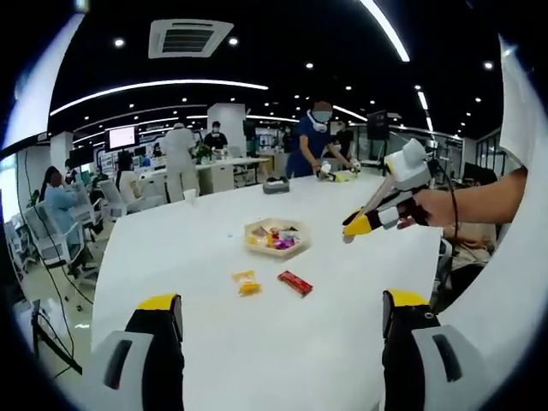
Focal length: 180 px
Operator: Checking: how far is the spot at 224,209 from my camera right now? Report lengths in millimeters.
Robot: 850
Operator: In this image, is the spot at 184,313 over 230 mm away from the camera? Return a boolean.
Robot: True
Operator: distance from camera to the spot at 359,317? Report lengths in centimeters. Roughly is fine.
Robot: 28
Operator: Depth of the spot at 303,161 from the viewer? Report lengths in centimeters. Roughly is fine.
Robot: 169
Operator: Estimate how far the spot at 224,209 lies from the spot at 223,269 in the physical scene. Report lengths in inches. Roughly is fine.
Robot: 18
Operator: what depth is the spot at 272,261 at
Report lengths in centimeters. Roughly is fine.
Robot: 47
